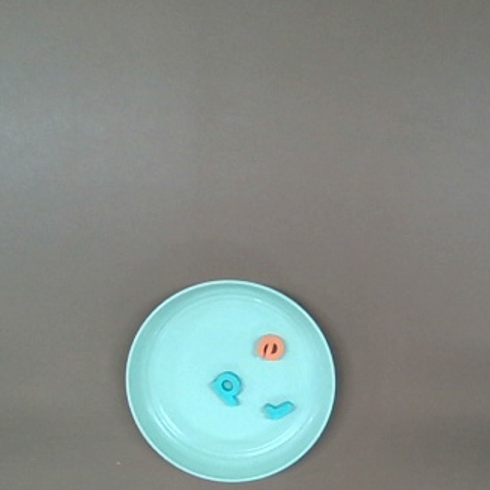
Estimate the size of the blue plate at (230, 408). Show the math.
True size ≈ 19.8 cm
Edges: (127, 381), (334, 381)
Size in the image = 334 − 127 = 207 px
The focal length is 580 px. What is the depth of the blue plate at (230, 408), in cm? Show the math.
Distance = focal length × true size ÷ size in the image = 580 × 19.8 ÷ 207 = 55.5 cm
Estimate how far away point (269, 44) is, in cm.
52.4
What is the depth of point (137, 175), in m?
0.544
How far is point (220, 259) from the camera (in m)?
0.556
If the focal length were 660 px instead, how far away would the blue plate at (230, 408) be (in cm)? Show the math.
Distance = focal length × true size ÷ size in the image = 660 × 19.8 ÷ 207 = 63.1 cm
